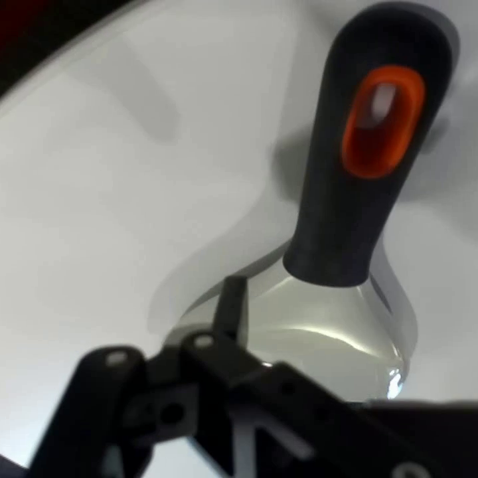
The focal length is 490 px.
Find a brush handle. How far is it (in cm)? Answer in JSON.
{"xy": [396, 44], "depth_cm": 15.0}
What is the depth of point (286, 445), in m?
0.084
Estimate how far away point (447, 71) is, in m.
0.159
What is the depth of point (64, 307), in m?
0.302
